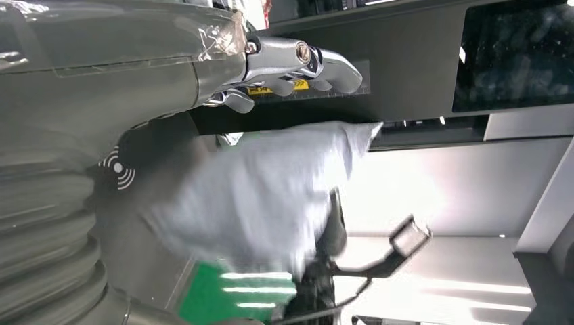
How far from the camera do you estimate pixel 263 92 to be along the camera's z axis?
1.248 ft
